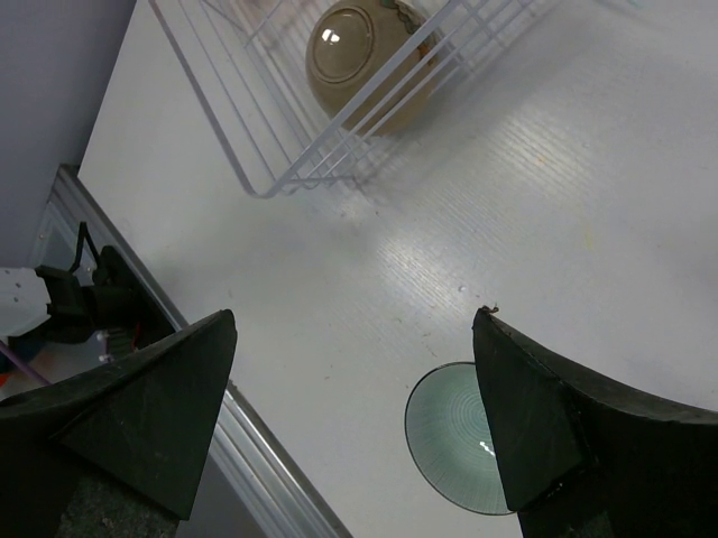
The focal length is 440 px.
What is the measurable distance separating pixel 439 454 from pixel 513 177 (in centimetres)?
23.2

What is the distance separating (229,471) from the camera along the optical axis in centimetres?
54.4

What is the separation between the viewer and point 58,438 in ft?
0.21

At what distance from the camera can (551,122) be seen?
1.113 ft

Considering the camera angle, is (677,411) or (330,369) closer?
(677,411)

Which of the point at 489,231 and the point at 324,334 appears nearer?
the point at 489,231

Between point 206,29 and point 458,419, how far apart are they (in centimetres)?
52.8

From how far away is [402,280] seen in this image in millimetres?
412

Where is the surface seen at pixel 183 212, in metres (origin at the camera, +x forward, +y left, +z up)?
(0.577, 0.242, 0.071)

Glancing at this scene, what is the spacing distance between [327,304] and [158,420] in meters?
0.36

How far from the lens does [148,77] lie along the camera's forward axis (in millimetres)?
605

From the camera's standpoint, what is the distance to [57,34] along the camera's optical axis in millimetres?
612

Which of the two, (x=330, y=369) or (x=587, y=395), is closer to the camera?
(x=587, y=395)

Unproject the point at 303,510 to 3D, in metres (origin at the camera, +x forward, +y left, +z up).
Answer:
(0.483, 0.072, -0.269)

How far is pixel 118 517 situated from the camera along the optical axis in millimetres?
82

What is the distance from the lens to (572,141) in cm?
33.2

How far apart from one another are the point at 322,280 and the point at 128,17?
0.54 metres

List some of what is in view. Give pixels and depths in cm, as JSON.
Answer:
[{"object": "metal rail", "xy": [281, 482], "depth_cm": 49.9}, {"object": "pale teal bowl", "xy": [454, 443], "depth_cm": 36.4}]
